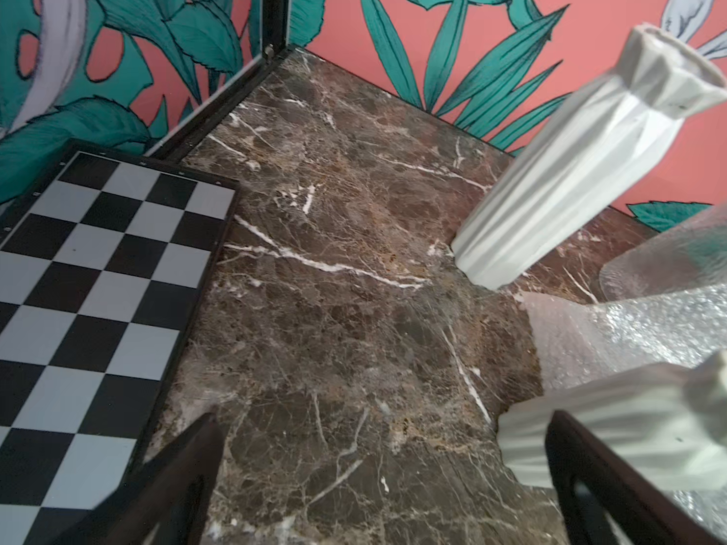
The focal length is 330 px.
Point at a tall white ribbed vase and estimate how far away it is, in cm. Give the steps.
Location: (607, 137)
Opposite edges: (547, 122), (616, 198)
Span in pixels = sqrt((616 - 547)^2 + (198 - 122)^2) = 103 px
Real span ≈ 7.5 cm
Distance from the camera = focal length * real span / span in pixels = 330 * 7.5 / 103 = 24.0 cm
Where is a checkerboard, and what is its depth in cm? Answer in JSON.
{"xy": [51, 339], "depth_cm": 20.9}
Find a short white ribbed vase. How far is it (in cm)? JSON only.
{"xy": [705, 423], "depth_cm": 15.7}
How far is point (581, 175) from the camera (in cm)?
24.5
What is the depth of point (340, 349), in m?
0.29
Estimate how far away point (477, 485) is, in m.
0.27
